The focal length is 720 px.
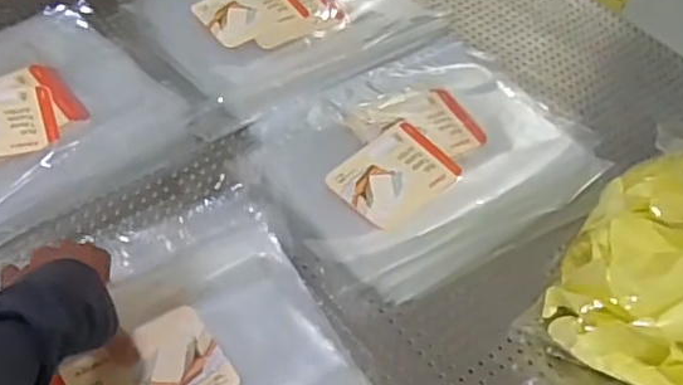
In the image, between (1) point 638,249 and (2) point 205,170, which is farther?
(2) point 205,170

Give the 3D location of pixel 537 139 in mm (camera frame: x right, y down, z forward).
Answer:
(214, -59, 804)

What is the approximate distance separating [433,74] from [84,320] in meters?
0.513

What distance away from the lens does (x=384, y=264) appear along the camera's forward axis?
0.674 metres

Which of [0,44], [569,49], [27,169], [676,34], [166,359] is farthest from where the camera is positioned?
[676,34]

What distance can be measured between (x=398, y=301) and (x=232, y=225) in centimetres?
16.9

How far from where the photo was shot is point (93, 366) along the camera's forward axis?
558 mm

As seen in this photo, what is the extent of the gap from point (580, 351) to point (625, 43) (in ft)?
1.703

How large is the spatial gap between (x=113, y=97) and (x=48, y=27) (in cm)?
15.4

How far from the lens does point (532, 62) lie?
0.960 metres

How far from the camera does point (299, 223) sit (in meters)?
0.679

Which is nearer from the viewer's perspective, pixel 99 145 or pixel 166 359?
pixel 166 359

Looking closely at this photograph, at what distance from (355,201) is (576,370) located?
25.5 centimetres

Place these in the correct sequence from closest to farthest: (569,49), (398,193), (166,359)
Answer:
(166,359) → (398,193) → (569,49)

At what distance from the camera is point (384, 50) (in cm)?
83.7

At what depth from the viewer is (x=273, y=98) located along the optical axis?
772 mm

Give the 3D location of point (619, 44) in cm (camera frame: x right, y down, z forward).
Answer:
(37.9, -20.2, 101.1)

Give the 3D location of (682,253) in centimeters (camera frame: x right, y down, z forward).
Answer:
(30.1, 5.4, 66.1)

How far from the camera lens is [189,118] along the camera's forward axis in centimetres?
75.6

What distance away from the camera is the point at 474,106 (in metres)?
0.818

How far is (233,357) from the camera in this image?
584mm

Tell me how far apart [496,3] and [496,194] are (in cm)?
40.8

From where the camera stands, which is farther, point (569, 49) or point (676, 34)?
point (676, 34)
